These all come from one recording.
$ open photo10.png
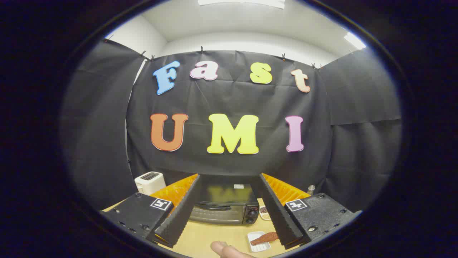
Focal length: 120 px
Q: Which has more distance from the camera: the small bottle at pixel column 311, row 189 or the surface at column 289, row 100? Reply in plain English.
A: Checking the surface at column 289, row 100 against the small bottle at pixel column 311, row 189, the farther from the camera turns out to be the surface at column 289, row 100.
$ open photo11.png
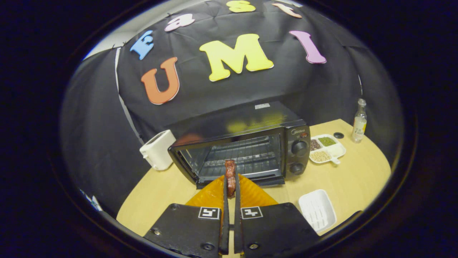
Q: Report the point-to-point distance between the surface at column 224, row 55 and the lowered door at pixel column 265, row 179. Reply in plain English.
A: Straight-line distance, the surface at column 224, row 55 to the lowered door at pixel column 265, row 179: 65.7 cm.
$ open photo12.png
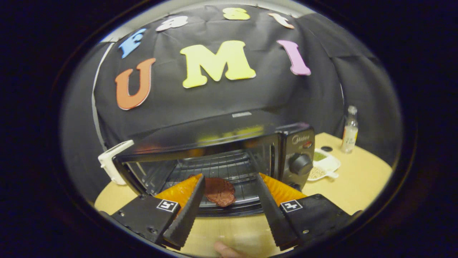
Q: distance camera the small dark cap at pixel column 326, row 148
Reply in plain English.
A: Measured from the camera, the small dark cap at pixel column 326, row 148 is 35.9 cm away.
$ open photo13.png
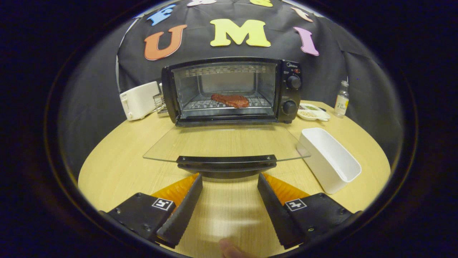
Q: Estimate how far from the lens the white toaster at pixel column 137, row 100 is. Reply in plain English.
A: The z-distance from the camera to the white toaster at pixel column 137, row 100 is 36.2 cm.
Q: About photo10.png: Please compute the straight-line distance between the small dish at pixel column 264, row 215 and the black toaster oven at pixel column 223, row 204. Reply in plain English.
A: Taking depth into account, the small dish at pixel column 264, row 215 and the black toaster oven at pixel column 223, row 204 are 30.6 cm apart.
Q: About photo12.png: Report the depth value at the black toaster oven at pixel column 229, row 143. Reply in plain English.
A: Along the camera's viewing axis, the black toaster oven at pixel column 229, row 143 is 12.5 cm out.
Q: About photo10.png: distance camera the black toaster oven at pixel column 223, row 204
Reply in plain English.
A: The estimated depth of the black toaster oven at pixel column 223, row 204 from the camera is 36.7 cm.
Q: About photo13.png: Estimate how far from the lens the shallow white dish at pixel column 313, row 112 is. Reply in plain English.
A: By my estimate, the shallow white dish at pixel column 313, row 112 is 37.2 cm from the camera.
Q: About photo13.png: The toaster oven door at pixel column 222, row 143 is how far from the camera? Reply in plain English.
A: The scene depth at the toaster oven door at pixel column 222, row 143 is 25.6 cm.
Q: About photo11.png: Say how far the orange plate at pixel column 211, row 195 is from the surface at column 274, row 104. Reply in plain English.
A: A string stretched from the orange plate at pixel column 211, row 195 to the surface at column 274, row 104 would measure 35.4 cm.
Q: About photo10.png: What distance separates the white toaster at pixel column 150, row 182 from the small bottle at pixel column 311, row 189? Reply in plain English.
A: In the real scene, the white toaster at pixel column 150, row 182 and the small bottle at pixel column 311, row 189 are separated by 89.1 cm, point to point.
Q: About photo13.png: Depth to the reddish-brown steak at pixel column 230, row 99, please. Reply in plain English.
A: The depth of the reddish-brown steak at pixel column 230, row 99 is 29.8 cm.
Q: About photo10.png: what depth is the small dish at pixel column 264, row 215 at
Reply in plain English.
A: The small dish at pixel column 264, row 215 lies at roughly 46.8 cm from the camera.
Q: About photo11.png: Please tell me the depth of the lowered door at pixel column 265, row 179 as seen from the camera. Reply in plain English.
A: From where the picture was taken, the lowered door at pixel column 265, row 179 is about 28.5 cm away.
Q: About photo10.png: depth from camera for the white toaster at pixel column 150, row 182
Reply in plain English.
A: The estimated depth of the white toaster at pixel column 150, row 182 from the camera is 48.9 cm.
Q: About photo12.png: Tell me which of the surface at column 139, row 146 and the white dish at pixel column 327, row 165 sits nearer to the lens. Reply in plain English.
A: In the depth comparison of the surface at column 139, row 146 and the white dish at pixel column 327, row 165, the closer one is the surface at column 139, row 146.
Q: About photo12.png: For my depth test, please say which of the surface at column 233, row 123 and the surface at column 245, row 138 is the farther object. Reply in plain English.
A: Seen from the camera, of the surface at column 233, row 123 and the surface at column 245, row 138 the further one is the surface at column 233, row 123.
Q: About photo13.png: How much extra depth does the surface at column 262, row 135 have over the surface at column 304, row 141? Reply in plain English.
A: Subtracting the depth of the surface at column 304, row 141 from that of the surface at column 262, row 135 gives 8.9 cm.
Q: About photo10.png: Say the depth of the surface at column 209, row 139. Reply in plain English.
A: The z-distance from the camera to the surface at column 209, row 139 is 77.5 cm.
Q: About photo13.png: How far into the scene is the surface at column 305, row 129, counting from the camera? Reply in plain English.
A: The range from the camera to the surface at column 305, row 129 is 20.4 cm.
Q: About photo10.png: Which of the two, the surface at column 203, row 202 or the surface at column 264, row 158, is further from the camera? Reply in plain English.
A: Checking the surface at column 203, row 202 against the surface at column 264, row 158, the farther from the camera turns out to be the surface at column 264, row 158.
